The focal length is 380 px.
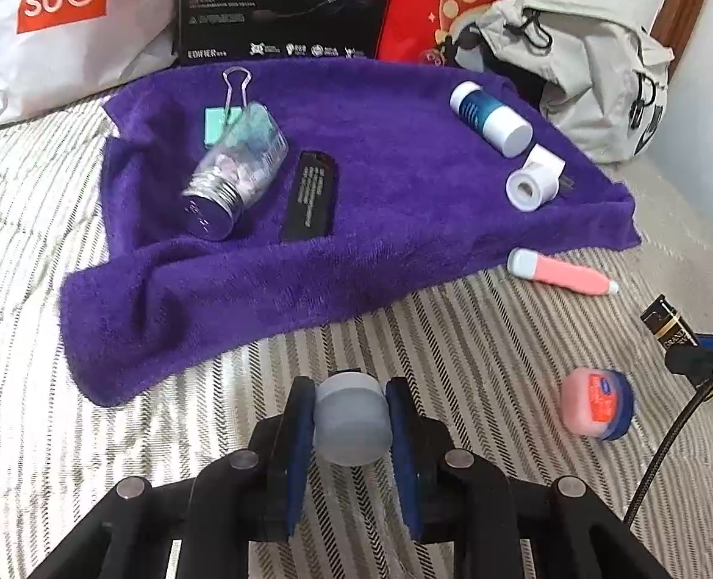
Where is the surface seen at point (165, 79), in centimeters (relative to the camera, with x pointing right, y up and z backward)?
(-13.9, 15.4, -21.7)

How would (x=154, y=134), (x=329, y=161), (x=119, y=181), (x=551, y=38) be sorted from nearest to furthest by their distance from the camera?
(x=119, y=181) → (x=154, y=134) → (x=329, y=161) → (x=551, y=38)

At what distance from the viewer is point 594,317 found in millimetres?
199

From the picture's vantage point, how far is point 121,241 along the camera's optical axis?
12.8cm

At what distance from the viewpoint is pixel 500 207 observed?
0.774 ft

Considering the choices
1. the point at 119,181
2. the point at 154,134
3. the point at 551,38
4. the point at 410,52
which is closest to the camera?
the point at 119,181

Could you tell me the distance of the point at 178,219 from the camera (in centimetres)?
16.7

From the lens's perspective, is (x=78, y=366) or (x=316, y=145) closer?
(x=78, y=366)

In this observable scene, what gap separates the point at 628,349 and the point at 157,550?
9.86 inches

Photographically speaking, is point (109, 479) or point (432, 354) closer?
point (109, 479)

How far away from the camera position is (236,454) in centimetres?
7.9

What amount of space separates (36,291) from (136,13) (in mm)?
257

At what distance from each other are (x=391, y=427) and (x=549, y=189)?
0.205 metres

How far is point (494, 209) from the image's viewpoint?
0.767ft

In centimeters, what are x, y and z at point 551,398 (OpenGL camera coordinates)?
(9.5, -5.3, -16.0)

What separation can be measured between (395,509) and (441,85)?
0.342 metres

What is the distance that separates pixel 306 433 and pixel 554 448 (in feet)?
0.392

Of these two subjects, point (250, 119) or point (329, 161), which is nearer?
point (250, 119)

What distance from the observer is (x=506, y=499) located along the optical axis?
0.064 m

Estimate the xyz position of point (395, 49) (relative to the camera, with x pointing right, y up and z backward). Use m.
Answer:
(0.043, 0.257, -0.340)

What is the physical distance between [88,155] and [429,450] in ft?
0.931

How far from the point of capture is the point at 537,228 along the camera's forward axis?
18.7 centimetres

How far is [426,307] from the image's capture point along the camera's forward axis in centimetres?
18.0
